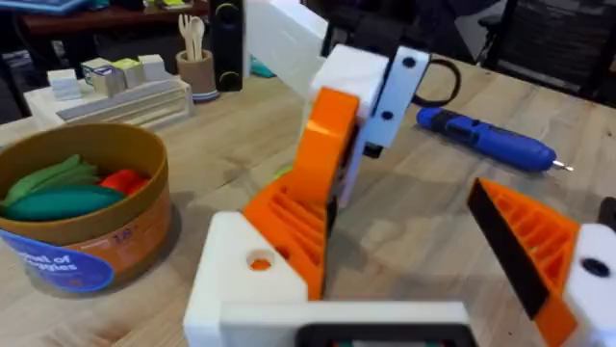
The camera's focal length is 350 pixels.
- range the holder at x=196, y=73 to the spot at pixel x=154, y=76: 7 centimetres
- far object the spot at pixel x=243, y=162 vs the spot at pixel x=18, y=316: The spot at pixel x=243, y=162
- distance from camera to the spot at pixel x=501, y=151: 51 centimetres
